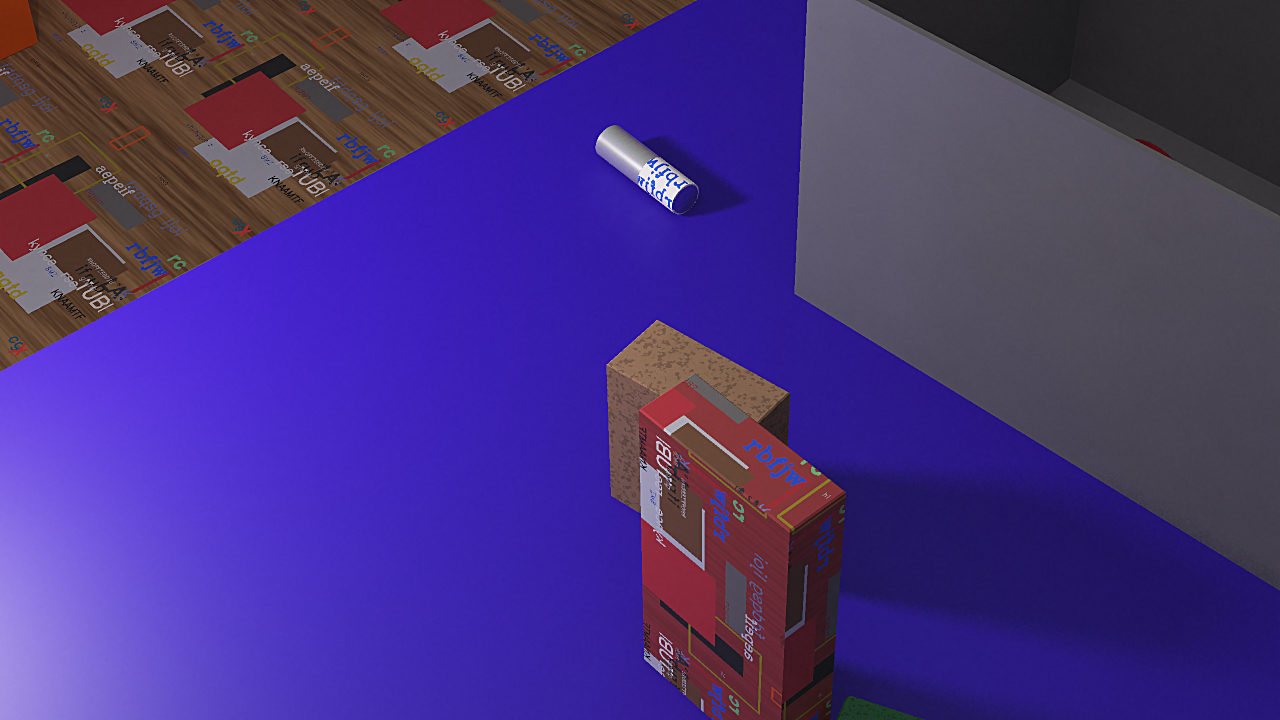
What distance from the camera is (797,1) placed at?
1.529m

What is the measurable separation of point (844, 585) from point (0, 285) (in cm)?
144.0

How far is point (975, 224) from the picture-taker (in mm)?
1198

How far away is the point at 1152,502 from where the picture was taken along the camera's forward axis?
122.0 cm

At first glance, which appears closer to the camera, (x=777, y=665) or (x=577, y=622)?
(x=777, y=665)

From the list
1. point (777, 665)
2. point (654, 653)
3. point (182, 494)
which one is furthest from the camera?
point (182, 494)

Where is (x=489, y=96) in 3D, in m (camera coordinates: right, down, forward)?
(-0.165, -0.289, 2.607)

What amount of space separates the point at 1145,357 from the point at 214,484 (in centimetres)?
48.2

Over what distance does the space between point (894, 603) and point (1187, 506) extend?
0.518ft

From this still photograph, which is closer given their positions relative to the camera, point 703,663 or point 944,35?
point 703,663

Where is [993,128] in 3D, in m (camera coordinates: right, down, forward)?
(0.171, -0.112, 1.150)

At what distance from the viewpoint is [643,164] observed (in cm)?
139.0

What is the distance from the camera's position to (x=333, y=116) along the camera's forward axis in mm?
2587

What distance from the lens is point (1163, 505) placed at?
3.986ft

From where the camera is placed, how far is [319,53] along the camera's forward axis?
2.664 m

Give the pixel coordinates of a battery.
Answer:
(647, 169)

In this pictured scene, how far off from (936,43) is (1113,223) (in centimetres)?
12.1

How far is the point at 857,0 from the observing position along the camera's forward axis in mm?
1169
